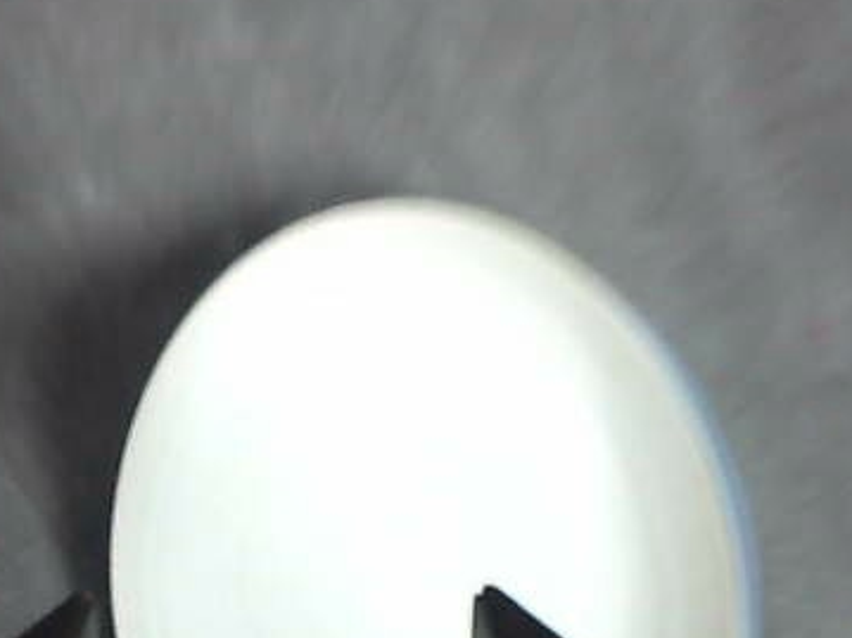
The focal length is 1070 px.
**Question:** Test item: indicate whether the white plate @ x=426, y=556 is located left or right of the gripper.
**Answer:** right

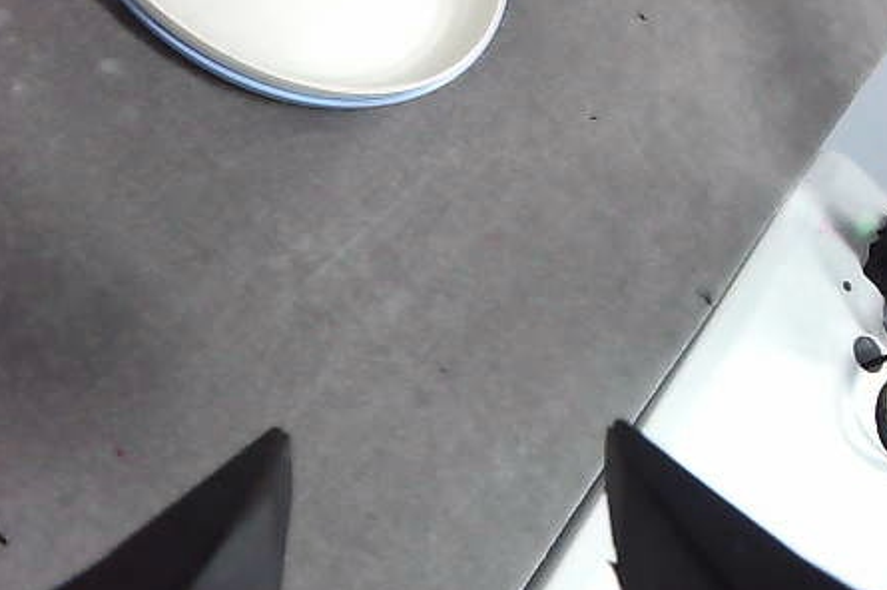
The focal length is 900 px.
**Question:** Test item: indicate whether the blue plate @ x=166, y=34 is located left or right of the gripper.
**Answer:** left

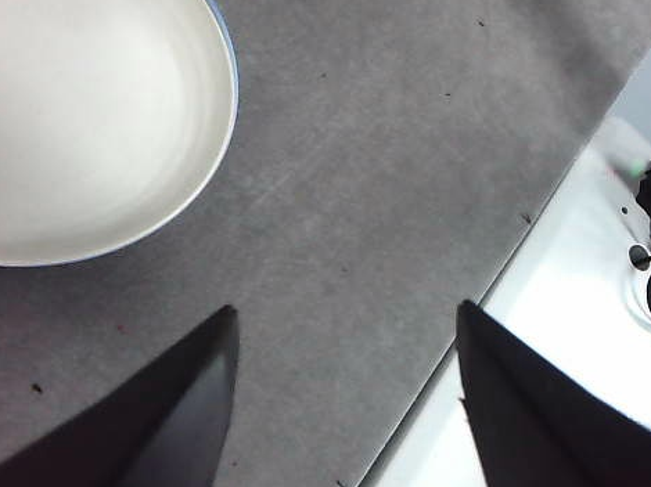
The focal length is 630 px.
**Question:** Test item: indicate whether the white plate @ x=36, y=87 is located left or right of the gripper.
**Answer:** left

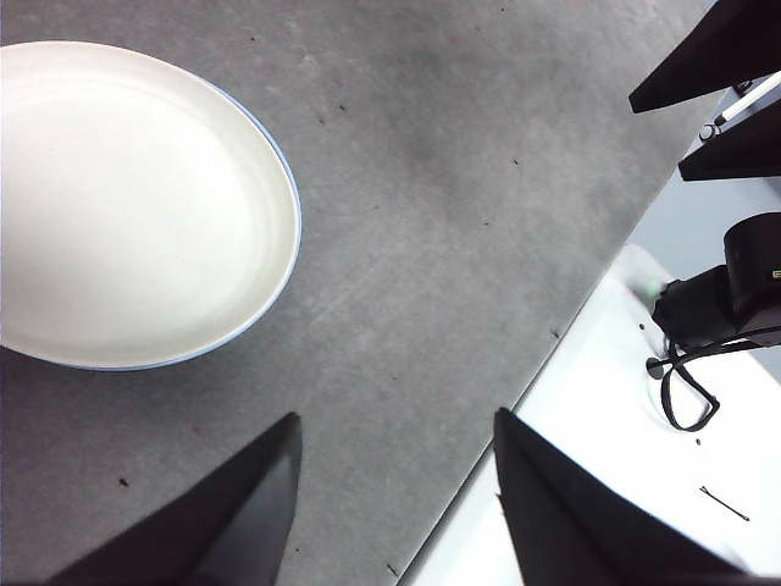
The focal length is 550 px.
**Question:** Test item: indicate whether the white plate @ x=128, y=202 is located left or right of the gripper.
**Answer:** left

